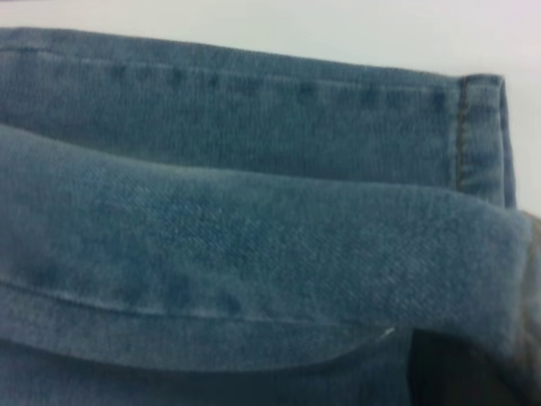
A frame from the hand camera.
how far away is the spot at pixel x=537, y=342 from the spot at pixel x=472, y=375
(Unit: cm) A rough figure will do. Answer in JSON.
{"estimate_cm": 3}
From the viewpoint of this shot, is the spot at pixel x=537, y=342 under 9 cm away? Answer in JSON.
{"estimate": false}
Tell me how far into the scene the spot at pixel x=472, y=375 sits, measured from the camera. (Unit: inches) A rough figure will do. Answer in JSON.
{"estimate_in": 4}
